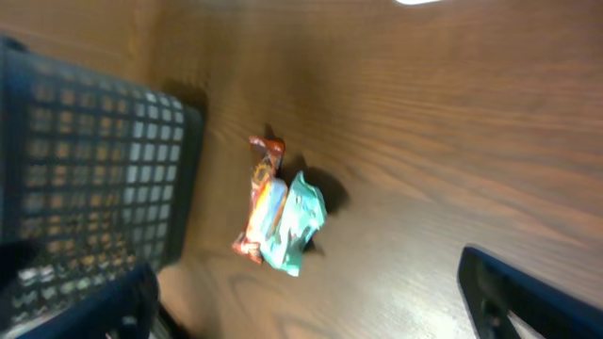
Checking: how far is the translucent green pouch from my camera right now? The camera is 342 millimetres from the translucent green pouch.
